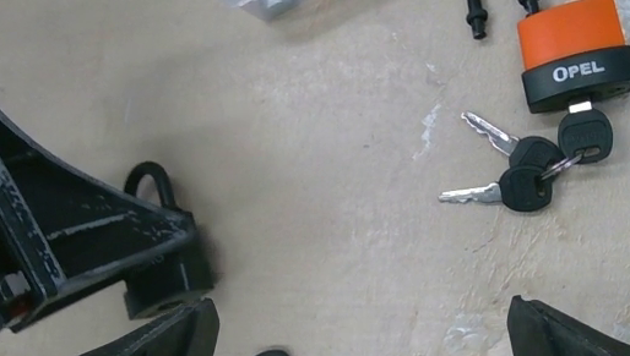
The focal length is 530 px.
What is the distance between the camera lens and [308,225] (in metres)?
0.295

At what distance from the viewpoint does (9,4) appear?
43.2 cm

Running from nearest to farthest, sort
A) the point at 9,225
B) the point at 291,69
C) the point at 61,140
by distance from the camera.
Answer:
the point at 9,225 < the point at 291,69 < the point at 61,140

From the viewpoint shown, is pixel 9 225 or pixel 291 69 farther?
pixel 291 69

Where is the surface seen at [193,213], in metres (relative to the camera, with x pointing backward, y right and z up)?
(-0.332, -0.073, -0.022)

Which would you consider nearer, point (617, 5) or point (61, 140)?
point (617, 5)

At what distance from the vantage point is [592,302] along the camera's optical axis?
0.737 feet

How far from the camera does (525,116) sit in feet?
0.813

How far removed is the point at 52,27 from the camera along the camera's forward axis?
0.408 m

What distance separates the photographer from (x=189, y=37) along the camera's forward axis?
34.8 centimetres

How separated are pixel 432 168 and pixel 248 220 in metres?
0.112

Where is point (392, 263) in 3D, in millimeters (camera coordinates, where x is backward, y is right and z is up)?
(-270, 40, -44)

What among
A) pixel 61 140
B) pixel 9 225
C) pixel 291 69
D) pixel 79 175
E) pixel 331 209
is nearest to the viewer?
pixel 9 225

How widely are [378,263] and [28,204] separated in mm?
163

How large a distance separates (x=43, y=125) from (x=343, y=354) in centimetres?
27.5

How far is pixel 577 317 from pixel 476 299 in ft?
0.153

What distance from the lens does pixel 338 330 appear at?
280 mm

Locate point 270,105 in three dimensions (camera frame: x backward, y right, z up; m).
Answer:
(-0.315, -0.025, 0.041)

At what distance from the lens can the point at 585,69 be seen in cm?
21.6

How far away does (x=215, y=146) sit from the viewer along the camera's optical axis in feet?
1.083

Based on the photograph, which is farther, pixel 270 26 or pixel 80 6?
pixel 80 6

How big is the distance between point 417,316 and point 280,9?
18.6 centimetres

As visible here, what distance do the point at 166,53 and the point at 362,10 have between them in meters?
0.135
